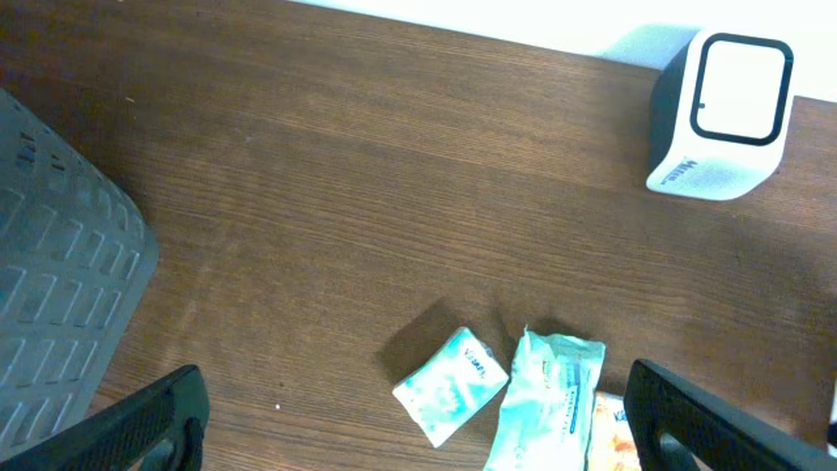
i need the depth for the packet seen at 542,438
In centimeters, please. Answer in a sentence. The camera sees the packet seen at 542,438 at a depth of 30 cm.
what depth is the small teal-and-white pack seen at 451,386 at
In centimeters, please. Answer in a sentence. The camera sees the small teal-and-white pack seen at 451,386 at a depth of 32 cm.
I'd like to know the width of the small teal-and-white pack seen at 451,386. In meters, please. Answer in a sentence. The small teal-and-white pack seen at 451,386 measures 0.05 m across.
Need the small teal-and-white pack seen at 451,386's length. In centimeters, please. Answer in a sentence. Along its longest axis, the small teal-and-white pack seen at 451,386 measures 8 cm.
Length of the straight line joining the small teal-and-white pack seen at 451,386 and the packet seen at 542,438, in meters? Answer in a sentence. Between the small teal-and-white pack seen at 451,386 and the packet seen at 542,438, the distance is 0.07 m.
